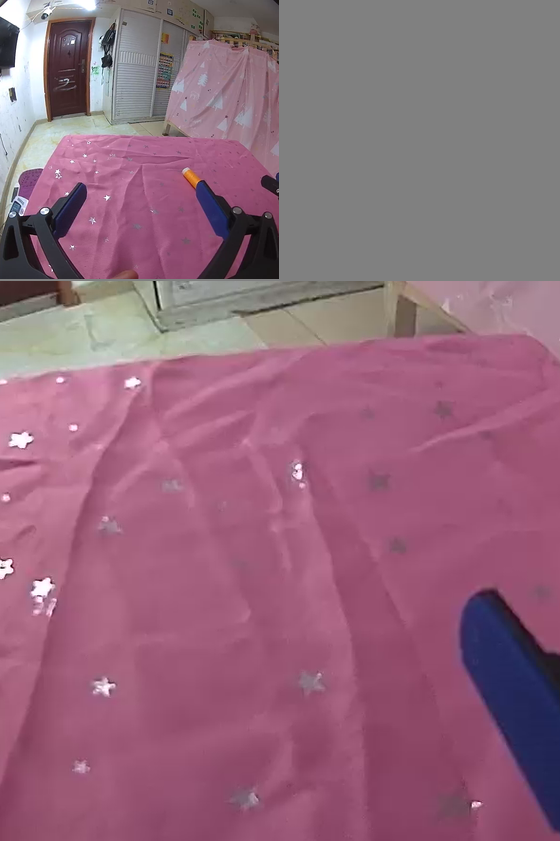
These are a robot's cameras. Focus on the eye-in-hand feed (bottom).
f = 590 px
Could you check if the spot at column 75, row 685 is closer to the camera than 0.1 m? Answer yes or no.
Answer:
No.
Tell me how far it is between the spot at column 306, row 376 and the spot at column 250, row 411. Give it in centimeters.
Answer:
Roughly 4.3 cm.
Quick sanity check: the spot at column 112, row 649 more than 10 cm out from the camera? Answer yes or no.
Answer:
Yes.
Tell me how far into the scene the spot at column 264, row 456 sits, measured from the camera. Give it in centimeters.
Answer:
Roughly 25.9 cm.
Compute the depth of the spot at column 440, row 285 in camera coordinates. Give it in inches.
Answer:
Roughly 58.1 in.
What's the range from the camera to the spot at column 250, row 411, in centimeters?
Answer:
Roughly 28.5 cm.
